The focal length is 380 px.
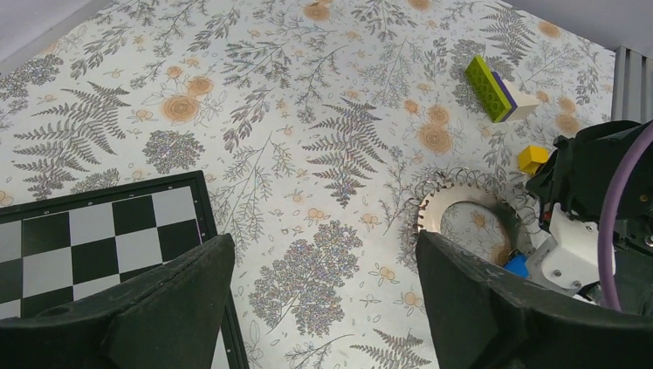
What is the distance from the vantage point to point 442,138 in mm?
487

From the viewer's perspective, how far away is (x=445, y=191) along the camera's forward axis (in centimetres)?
44.5

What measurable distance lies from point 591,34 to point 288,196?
650 mm

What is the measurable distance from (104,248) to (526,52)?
2.136ft

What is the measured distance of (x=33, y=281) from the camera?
30.7 cm

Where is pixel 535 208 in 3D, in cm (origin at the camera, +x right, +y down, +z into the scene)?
(25.8, 2.9, 45.7)

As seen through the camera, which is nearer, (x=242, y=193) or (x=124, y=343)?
(x=124, y=343)

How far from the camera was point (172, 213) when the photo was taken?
1.167ft

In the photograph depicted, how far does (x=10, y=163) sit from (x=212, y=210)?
0.206 meters

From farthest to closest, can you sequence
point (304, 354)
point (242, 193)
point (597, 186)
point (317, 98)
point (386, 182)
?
point (317, 98) → point (386, 182) → point (242, 193) → point (304, 354) → point (597, 186)

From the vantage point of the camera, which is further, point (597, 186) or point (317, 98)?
point (317, 98)

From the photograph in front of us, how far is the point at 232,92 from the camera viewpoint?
0.466 m

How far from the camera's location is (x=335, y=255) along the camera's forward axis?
0.384 m

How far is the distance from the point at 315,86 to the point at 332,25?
12.8 centimetres

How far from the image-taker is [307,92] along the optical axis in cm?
48.7

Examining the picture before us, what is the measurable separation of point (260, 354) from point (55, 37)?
0.451 meters

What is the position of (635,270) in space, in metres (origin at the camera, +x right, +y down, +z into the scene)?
(0.365, 0.102, 0.433)

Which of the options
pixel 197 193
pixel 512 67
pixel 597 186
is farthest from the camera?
pixel 512 67

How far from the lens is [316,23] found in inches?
21.82

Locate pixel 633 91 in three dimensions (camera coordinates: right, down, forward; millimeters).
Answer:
(501, -153, 605)

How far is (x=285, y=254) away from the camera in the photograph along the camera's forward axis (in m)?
0.376

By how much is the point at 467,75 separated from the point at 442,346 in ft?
1.699

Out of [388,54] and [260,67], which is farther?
[388,54]
